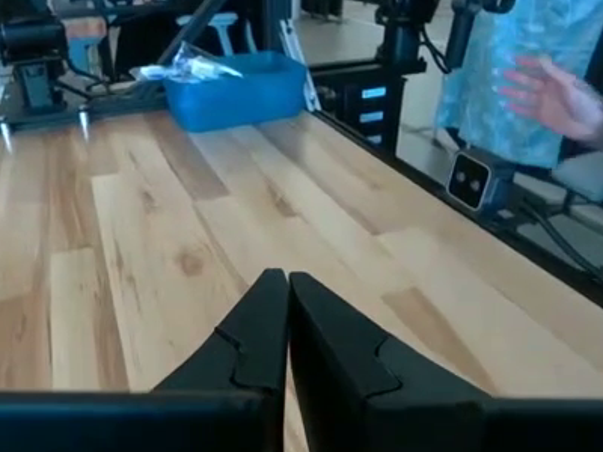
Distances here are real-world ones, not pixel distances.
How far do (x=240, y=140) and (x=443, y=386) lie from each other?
576 millimetres

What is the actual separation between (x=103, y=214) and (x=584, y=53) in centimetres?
219.1

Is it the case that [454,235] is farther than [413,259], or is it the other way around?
[454,235]

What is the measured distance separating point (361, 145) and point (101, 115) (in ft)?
1.255

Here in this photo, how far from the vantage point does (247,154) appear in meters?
0.583

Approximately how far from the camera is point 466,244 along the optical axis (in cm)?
42.5

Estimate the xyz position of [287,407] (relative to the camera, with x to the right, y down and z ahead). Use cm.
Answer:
(-0.9, 10.2, 27.7)

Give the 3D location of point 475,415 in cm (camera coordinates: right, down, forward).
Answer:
(1.3, 1.4, 3.9)

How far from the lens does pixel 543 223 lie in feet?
1.456

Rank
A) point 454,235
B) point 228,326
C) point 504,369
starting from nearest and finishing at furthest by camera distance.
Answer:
point 228,326 → point 504,369 → point 454,235

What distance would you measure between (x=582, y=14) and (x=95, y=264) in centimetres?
223.7

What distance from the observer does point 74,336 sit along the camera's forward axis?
31.4cm

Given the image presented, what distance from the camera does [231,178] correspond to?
52.5 cm

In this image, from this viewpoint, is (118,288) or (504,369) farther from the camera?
(118,288)

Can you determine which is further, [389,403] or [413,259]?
[413,259]

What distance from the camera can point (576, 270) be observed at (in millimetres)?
390

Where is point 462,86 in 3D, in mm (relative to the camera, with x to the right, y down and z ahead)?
(845, -748, 2711)

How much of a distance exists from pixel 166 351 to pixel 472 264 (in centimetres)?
24.4

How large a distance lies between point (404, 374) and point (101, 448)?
4.2 cm

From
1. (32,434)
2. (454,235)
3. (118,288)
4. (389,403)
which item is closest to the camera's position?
(32,434)

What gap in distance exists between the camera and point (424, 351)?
319mm

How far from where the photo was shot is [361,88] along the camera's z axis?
84.5 centimetres

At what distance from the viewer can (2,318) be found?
0.326 m
